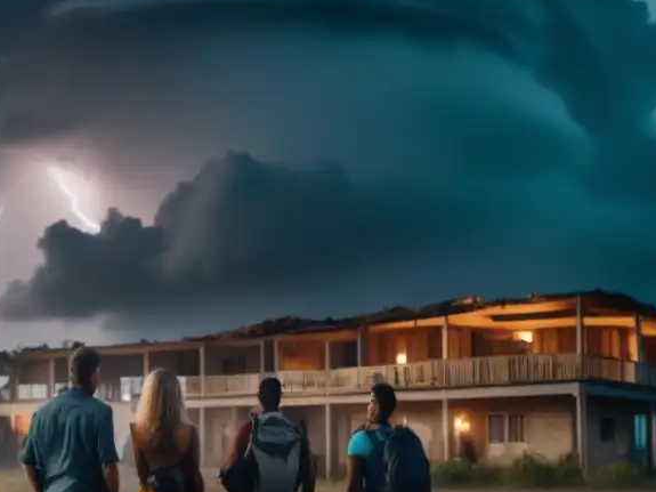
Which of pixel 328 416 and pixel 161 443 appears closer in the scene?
pixel 161 443

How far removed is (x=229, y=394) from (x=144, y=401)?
36.3 metres

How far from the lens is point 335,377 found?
4004 centimetres

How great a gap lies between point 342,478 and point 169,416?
32.1m

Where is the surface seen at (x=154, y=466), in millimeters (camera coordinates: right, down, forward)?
(-990, 1259, 7023)

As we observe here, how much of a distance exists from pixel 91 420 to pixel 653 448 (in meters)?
35.4

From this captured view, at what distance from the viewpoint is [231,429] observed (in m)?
44.3

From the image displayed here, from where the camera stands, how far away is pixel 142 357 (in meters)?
50.5

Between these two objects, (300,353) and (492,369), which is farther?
(300,353)

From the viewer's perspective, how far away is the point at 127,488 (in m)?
32.7

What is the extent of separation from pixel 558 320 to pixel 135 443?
33772mm

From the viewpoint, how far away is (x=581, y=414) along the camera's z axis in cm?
3349

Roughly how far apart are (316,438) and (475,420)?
280 inches

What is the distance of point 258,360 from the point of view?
47.1 metres

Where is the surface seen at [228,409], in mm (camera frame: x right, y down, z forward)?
(-3675, 6050, 45743)

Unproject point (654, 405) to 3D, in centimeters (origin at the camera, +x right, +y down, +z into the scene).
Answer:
(1048, 516, 4039)

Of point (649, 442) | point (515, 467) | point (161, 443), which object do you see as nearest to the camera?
point (161, 443)

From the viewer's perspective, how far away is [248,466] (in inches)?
290

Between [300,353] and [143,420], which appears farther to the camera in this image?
[300,353]

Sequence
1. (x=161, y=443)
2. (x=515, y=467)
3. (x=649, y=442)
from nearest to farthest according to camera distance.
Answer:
(x=161, y=443)
(x=515, y=467)
(x=649, y=442)

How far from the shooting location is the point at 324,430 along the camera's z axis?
4396 centimetres

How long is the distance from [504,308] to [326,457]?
7764 millimetres

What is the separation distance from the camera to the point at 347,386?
130 feet
